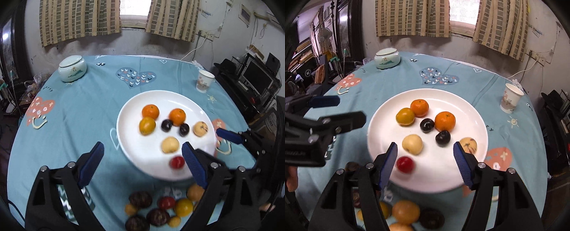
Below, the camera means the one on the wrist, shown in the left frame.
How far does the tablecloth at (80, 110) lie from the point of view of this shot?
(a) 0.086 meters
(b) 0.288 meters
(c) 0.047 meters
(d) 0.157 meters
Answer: (b) 0.288 meters
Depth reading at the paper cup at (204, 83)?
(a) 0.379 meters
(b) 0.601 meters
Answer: (a) 0.379 meters
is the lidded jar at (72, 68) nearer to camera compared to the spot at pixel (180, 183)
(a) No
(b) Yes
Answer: (a) No
